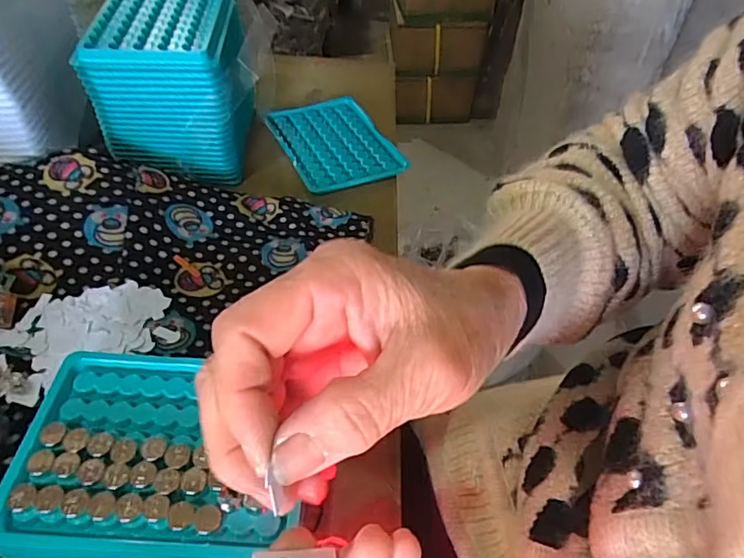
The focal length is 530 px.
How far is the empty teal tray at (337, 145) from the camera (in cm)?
48.4
